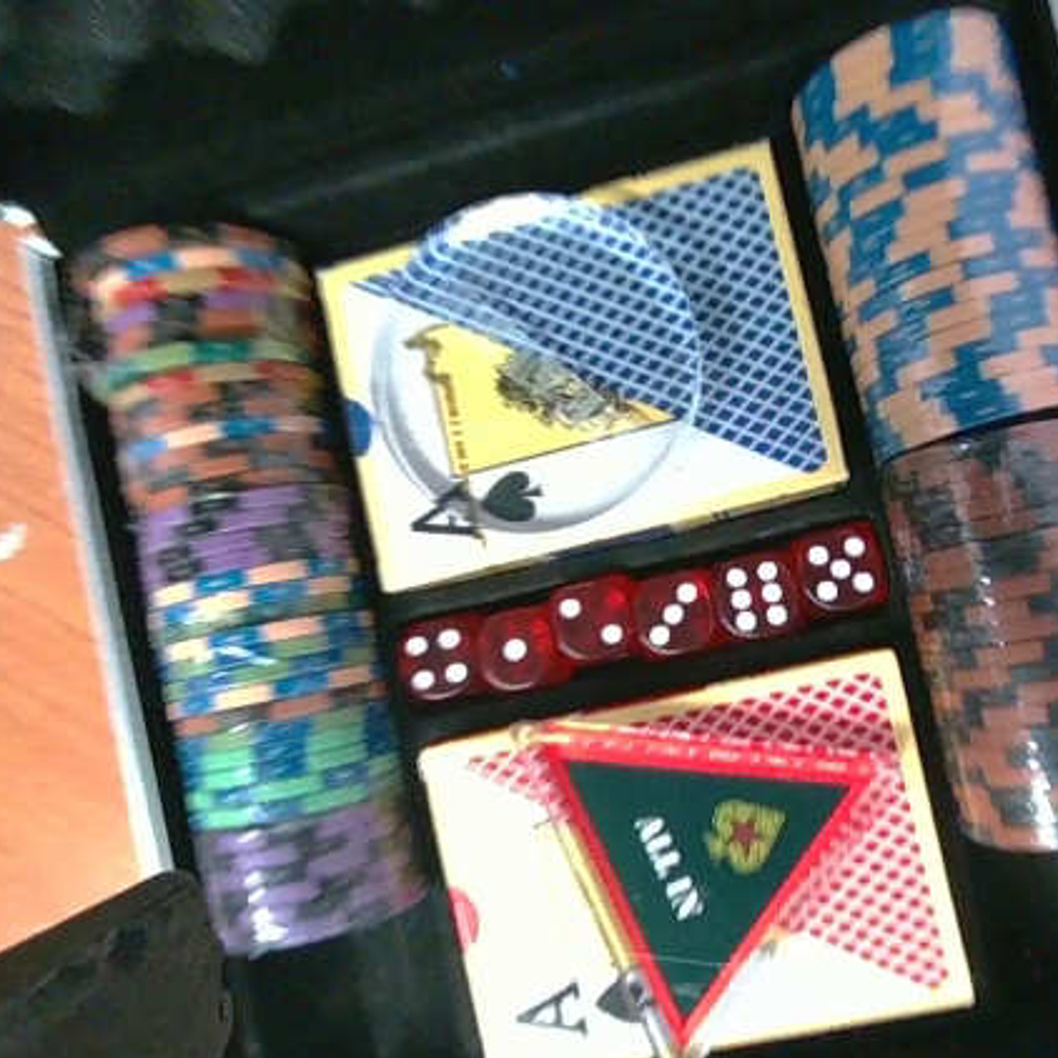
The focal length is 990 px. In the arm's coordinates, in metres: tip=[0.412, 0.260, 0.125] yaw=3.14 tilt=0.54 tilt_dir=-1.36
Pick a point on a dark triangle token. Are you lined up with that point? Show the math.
Dark triangle token: at (703, 833)
Going straight down, the gripper lands at: (722, 798)
Error right in the image ≈ -0.003 m
Error up in the image ≈ -0.006 m
Image right, in the arm's axes = (cos(yaw), sin(yaw)) = (cos(3.14), sin(3.14)) = (-1.000, 0.002)
Image up, in the arm's axes = (-sin(yaw), cos(yaw)) = (-0.002, -1.000)
Move = error right · image right + error up · image up = -0.003 · (-1.000, 0.002) + (-0.006) · (-0.002, -1.000) = (0.003, 0.006) m
New position = tip + move = (0.412, 0.260) + (0.003, 0.006) = (0.415, 0.266) m
Length of the move = √(0.003² + 0.006²) = 0.007 m
Lined up (within 0.02 m)? 0.007 < 0.02, so yes
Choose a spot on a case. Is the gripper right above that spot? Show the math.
Case: at (384, 119)
Going straight down, the gripper lands at: (722, 798)
Error right in the image ≈ -0.058 m
Error up in the image ≈ 0.123 m
Image right, in the arm's axes = (cos(yaw), sin(yaw)) = (cos(3.14), sin(3.14)) = (-1.000, 0.002)
Image up, in the arm's axes = (-sin(yaw), cos(yaw)) = (-0.002, -1.000)
Move = error right · image right + error up · image up = -0.058 · (-1.000, 0.002) + 0.123 · (-0.002, -1.000) = (0.058, -0.123) m
New position = tip + move = (0.412, 0.260) + (0.058, -0.123) = (0.470, 0.137) m
Length of the move = √(0.058² + (-0.123)²) = 0.136 m
Lined up (within 0.02 m)? 0.136 ≥ 0.02, so no
